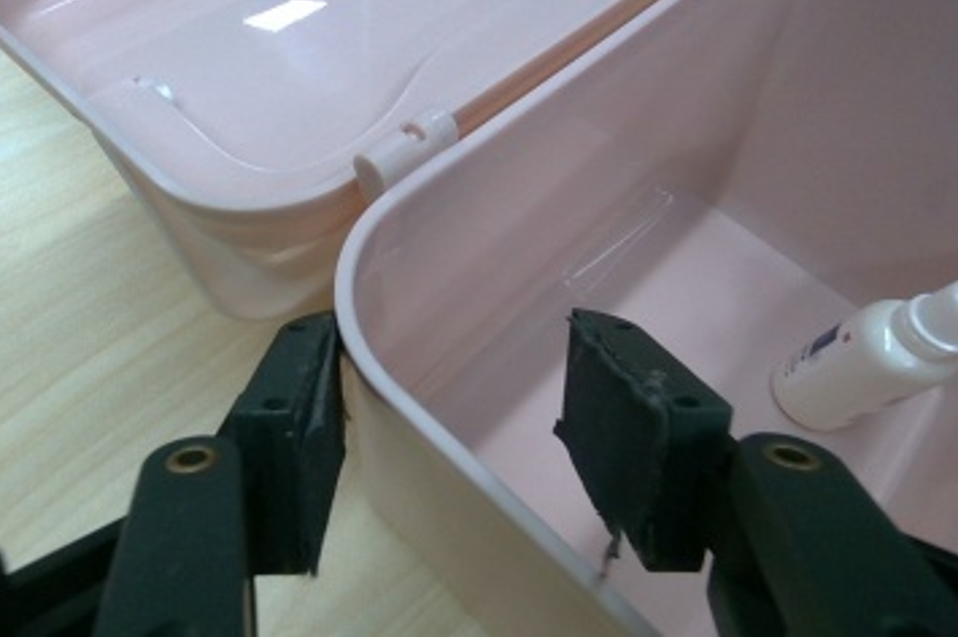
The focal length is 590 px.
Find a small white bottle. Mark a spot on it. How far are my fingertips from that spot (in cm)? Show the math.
Where the fingertips would meet: pixel (463, 346), depth ≈ 11.2 cm
Small white bottle: pixel (872, 360), depth ≈ 18.6 cm
Forward = object depth - fingertip depth = 18.6 - 11.2 = 7.4 cm
Right of the fingertips ≈ 13.9 cm
Down from the fingertips ≈ 0.9 cm
Distance = sqrt(forward^2 + right^2 + down^2) = sqrt(7.4^2 + 13.9^2 + 0.9^2) = 15.8 cm
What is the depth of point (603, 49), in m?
0.13
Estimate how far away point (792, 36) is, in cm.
20.7
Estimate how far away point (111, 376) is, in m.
0.22
